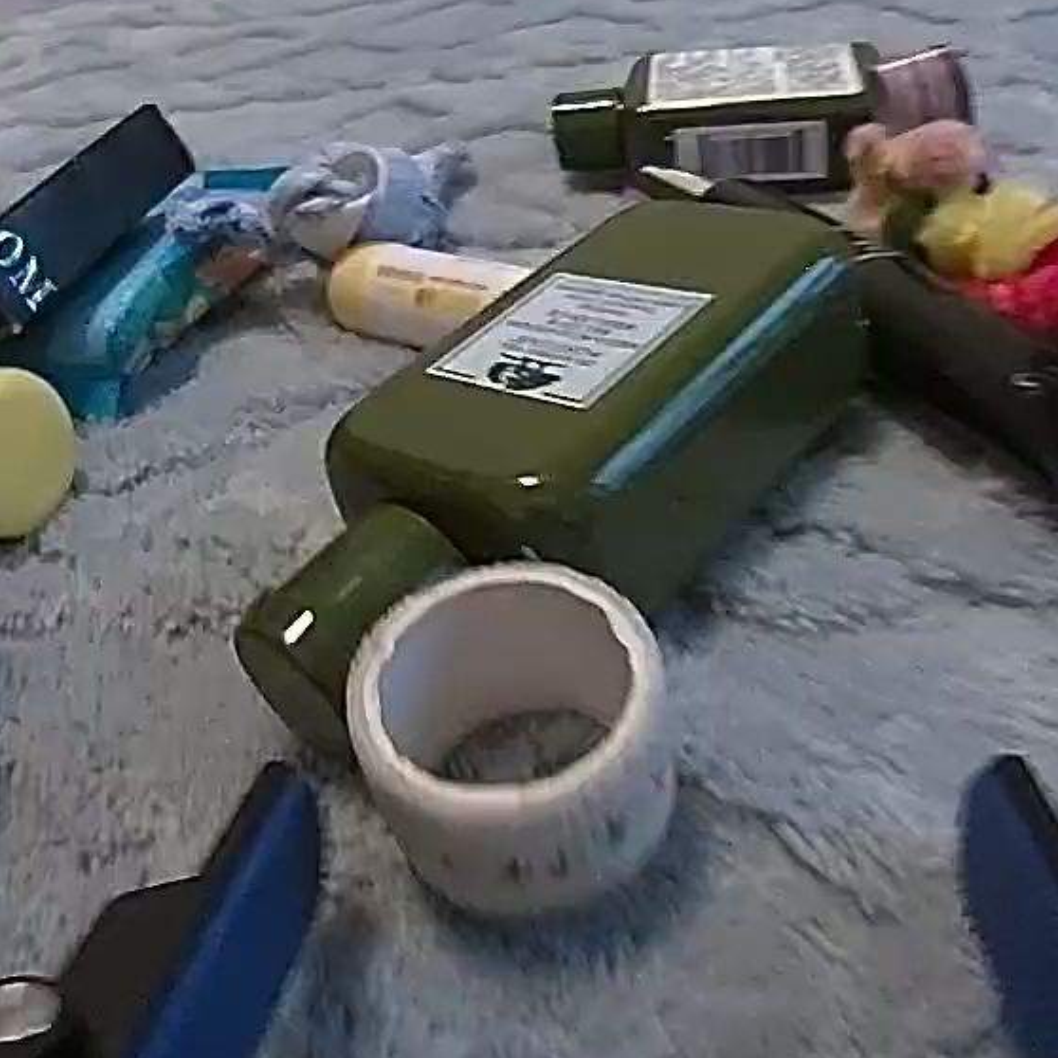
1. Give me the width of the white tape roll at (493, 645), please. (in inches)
1.2 in
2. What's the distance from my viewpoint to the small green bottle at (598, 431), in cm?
14.7 cm
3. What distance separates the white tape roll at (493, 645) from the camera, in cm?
13.2 cm
